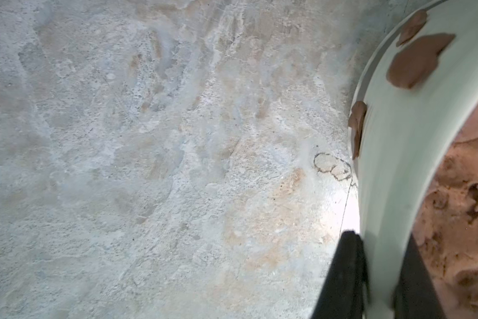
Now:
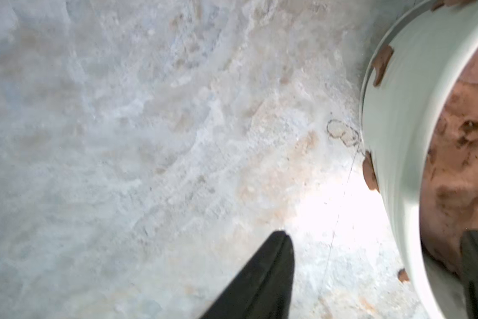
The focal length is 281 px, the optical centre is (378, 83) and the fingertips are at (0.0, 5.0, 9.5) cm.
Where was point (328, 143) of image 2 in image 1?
[317, 179]
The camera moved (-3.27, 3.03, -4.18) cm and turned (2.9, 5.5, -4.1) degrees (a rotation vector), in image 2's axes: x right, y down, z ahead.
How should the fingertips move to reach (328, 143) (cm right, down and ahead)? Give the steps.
Match in image 1: (317, 179)
Lens distortion: small
Corrected for the turn = (317, 179) rotated by (-2.9, -5.5, 4.1) degrees = (279, 192)
Shift in x = 279 − 328 = -49 px
Pixels from centre = 279 − 378 = -99 px
Depth = (focal length × move right − pixels from centre × move ahead) / shift = (281 × (-3.27) − (-99) × (-4.18)) / (-49) = (-918.87 − 413.82) / (-49) = -1332.69 / (-49) = 27.2 cm
Right of the camera ≈ -4.8 cm
Down from the camera ≈ 5.4 cm
Offset = (right, down, depth) − fingertips = (-4.8, 5.4, 27.2) − (0.0, 5.0, 9.5) = (-4.8, 0.4, 17.7) cm
Is that point where the fingertips would close? no
